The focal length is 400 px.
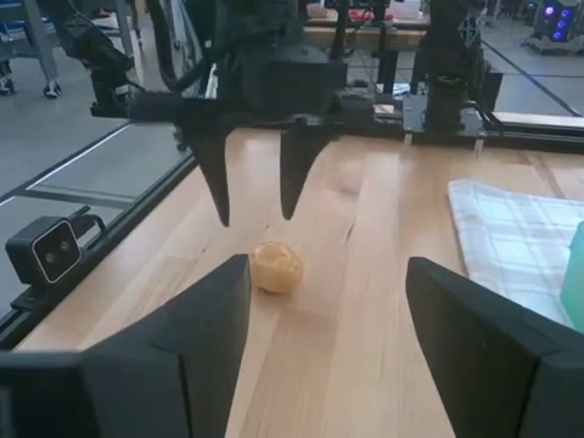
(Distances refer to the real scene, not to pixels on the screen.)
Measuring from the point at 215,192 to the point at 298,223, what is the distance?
0.152 metres

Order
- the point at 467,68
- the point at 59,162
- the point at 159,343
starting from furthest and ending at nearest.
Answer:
the point at 59,162 > the point at 467,68 > the point at 159,343

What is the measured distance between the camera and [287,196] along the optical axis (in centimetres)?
33.9

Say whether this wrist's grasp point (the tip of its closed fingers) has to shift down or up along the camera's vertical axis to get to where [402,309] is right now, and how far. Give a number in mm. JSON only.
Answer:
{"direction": "down", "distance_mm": 59}

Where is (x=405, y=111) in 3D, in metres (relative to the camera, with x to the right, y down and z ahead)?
(0.199, -0.189, 0.688)

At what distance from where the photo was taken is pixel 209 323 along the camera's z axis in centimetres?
7.3

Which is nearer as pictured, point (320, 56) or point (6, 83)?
point (320, 56)

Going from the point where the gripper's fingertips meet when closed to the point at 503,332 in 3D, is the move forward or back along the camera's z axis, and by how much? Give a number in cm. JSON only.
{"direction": "back", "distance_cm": 4.2}

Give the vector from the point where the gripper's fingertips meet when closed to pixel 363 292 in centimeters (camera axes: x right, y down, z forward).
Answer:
(5.3, 4.7, 23.9)

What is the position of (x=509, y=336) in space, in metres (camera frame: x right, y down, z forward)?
(0.036, 0.020, 0.066)

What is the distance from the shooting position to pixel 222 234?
0.421 m

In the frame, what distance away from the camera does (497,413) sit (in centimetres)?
6.9

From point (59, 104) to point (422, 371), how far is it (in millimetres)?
4217

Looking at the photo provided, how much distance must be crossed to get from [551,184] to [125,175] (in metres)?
2.326

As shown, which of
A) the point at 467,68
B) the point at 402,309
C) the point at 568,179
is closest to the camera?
the point at 402,309

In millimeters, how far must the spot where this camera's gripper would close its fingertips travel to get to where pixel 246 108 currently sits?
192

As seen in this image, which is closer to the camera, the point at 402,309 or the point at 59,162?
the point at 402,309

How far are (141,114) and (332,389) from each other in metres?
0.224

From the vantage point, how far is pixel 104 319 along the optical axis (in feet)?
1.061

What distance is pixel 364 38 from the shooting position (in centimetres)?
174.0

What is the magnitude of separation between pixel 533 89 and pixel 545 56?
5.490 feet

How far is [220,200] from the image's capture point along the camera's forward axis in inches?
12.11

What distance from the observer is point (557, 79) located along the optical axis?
3833 mm

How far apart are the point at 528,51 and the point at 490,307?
5.871 m

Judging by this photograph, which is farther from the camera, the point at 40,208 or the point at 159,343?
the point at 40,208

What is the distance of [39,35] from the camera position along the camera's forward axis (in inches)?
136.23

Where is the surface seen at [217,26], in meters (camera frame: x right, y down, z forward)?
(-0.050, -0.128, 0.258)
